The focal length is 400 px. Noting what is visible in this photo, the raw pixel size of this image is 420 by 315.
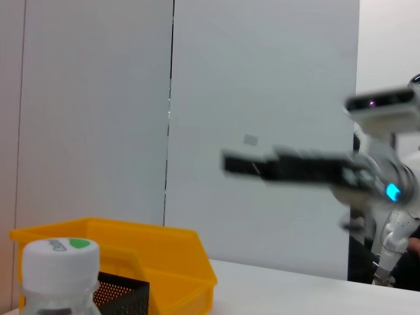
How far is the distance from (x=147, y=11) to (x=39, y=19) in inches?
12.04

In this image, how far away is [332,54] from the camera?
809 mm

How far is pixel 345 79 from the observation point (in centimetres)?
80.1

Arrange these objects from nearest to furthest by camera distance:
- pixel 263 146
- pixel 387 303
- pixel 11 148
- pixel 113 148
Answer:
pixel 11 148, pixel 387 303, pixel 113 148, pixel 263 146

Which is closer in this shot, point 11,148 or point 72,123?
point 11,148

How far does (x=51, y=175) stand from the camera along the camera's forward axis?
62.1 cm

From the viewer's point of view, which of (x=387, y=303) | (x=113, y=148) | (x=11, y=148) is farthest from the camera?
(x=113, y=148)

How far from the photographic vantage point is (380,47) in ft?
8.011

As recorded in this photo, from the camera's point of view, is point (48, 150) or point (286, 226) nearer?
point (48, 150)

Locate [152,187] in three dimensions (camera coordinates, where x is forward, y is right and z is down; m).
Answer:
(0.885, -0.119, 0.063)

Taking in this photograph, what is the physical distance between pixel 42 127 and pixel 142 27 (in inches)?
13.54

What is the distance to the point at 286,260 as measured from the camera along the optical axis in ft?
2.739

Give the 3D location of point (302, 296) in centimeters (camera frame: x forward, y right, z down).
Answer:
(66.1, 15.8, 22.6)

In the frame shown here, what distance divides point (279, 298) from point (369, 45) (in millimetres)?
2224

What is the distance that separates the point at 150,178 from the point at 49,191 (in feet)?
0.938

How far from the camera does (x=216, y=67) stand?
0.894 meters

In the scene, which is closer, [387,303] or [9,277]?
[9,277]

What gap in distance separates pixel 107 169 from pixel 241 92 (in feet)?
1.099

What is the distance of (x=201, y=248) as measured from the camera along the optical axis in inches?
20.73

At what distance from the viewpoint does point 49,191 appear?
618 mm

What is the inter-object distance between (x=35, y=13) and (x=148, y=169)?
15.30 inches

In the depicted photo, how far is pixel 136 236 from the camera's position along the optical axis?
1.849ft

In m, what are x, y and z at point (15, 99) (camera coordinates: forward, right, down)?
(0.556, -0.262, -0.082)
